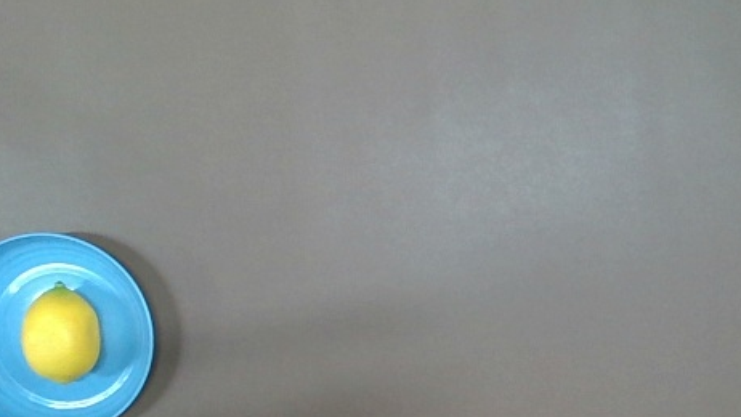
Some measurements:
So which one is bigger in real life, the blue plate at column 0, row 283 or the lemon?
blue plate

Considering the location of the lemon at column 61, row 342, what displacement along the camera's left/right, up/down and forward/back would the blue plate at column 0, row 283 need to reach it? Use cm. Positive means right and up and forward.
(8.3, -5.4, -4.0)

